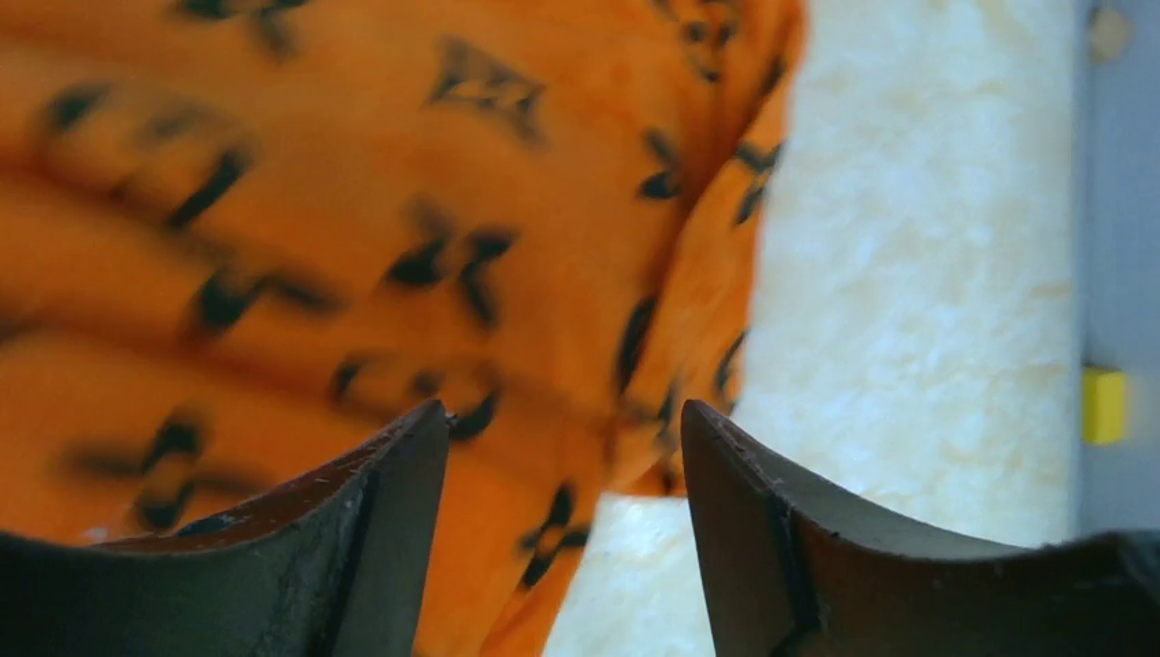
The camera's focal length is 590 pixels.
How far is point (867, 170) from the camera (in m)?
0.34
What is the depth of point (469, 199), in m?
0.23
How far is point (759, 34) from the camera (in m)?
0.30
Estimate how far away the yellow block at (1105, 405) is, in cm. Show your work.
True size: about 5.4 cm
Opposite edges: (1105, 368), (1105, 444)
Apparent size = 444 - 368 = 76 px
Depth = focal length * true size / apparent size = 590 * 5.4 / 76 = 41.9 cm
